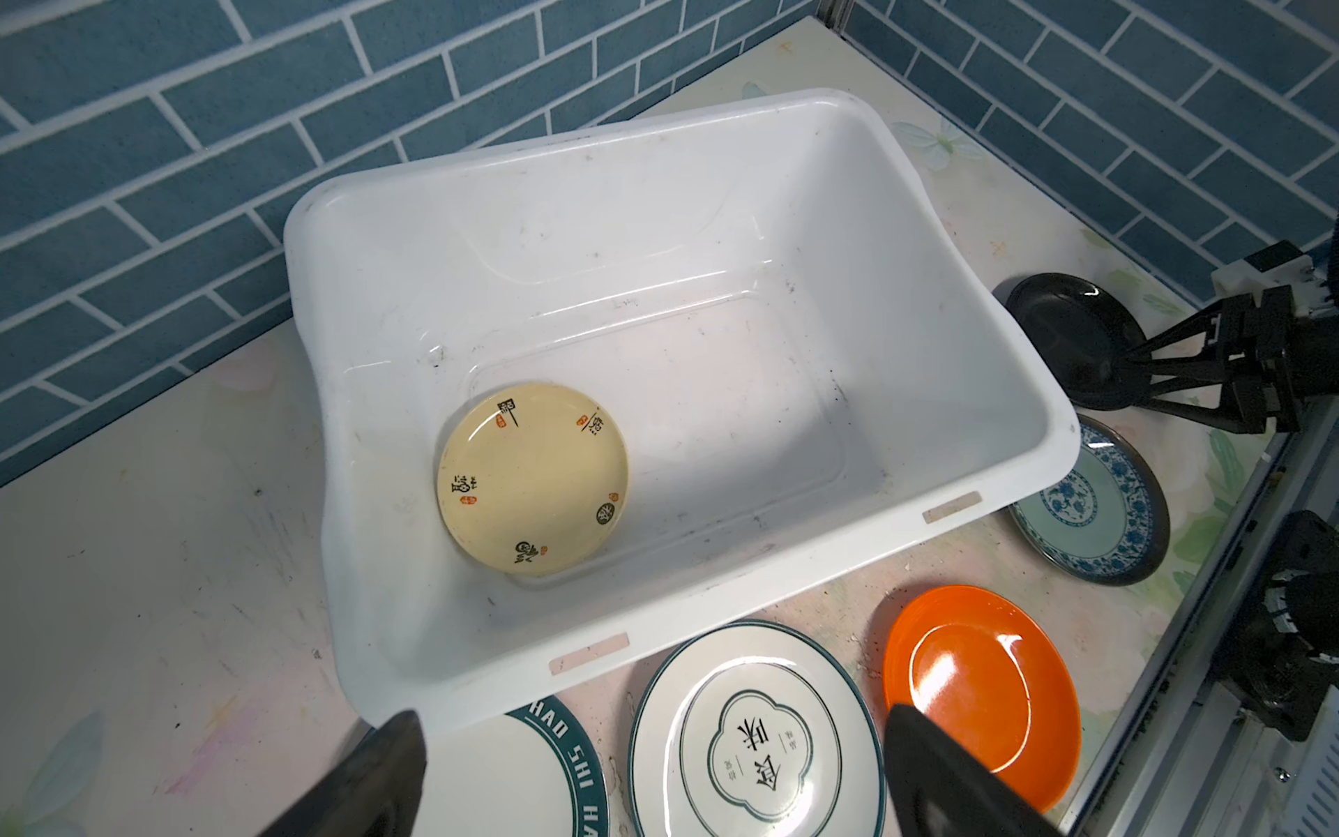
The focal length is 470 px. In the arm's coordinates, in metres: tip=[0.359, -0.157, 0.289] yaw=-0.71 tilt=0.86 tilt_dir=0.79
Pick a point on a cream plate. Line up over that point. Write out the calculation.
Cream plate: pixel (532, 475)
Spot straight below the gripper: (618, 683)
Gap right in the picture ≈ -0.074 m
Gap up in the picture ≈ 0.147 m
Picture right, in the arm's axes = (cos(yaw), sin(yaw)) = (cos(-0.71), sin(-0.71)) = (0.758, -0.652)
Picture up, in the arm's axes = (-sin(yaw), cos(yaw)) = (0.652, 0.758)
Move = gap right × picture right + gap up × picture up = -0.074 × (0.758, -0.652) + 0.147 × (0.652, 0.758) = (0.040, 0.160) m
New position = tip + move = (0.359, -0.157) + (0.040, 0.160) = (0.399, 0.003) m
Length of the move = √(0.040² + 0.160²) = 0.165 m
Lined up already (within 0.02 m)? 0.165 ≥ 0.02, so no
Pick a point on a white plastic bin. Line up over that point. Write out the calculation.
White plastic bin: pixel (713, 266)
Spot straight below the gripper: (618, 683)
Gap right in the picture ≈ 0.087 m
Gap up in the picture ≈ 0.351 m
Picture right, in the arm's axes = (cos(yaw), sin(yaw)) = (cos(-0.71), sin(-0.71)) = (0.758, -0.652)
Picture up, in the arm's axes = (-sin(yaw), cos(yaw)) = (0.652, 0.758)
Move = gap right × picture right + gap up × picture up = 0.087 × (0.758, -0.652) + 0.351 × (0.652, 0.758) = (0.295, 0.209) m
New position = tip + move = (0.359, -0.157) + (0.295, 0.209) = (0.654, 0.052) m
Length of the move = √(0.295² + 0.209²) = 0.362 m
Lined up already (within 0.02 m)? 0.362 ≥ 0.02, so no
